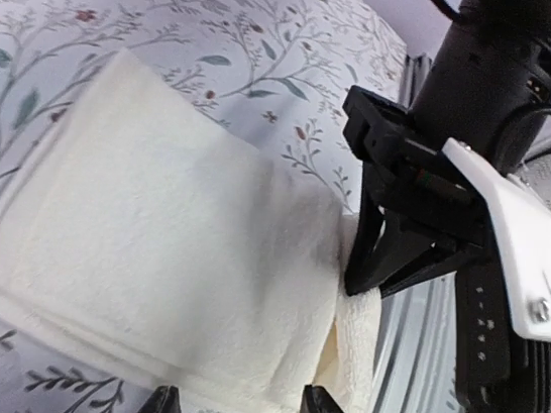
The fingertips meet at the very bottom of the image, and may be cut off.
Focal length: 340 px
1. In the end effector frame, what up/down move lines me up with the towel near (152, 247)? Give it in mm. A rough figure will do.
12 mm up
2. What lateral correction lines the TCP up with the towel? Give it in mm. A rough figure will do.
41 mm to the left
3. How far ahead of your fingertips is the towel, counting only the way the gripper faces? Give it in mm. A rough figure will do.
73 mm
